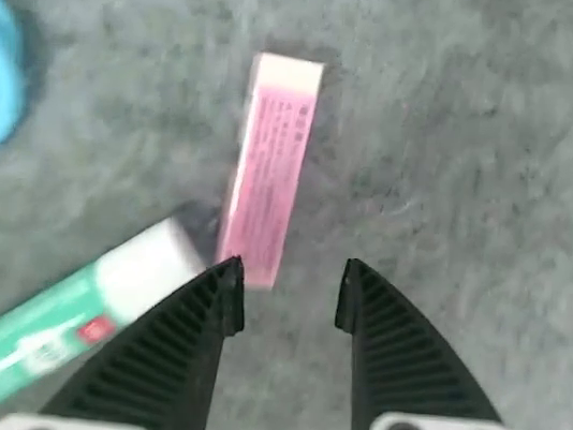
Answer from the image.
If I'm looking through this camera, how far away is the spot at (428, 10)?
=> ~133 mm
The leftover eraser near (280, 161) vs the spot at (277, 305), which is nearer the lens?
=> the leftover eraser near (280, 161)
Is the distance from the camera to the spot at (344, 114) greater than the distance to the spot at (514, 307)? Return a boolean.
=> false
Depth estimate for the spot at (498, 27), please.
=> ~137 mm
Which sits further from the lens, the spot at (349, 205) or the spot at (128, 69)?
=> the spot at (349, 205)
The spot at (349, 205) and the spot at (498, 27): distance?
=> ~66 mm
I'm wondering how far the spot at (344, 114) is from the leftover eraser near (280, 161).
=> ~27 mm
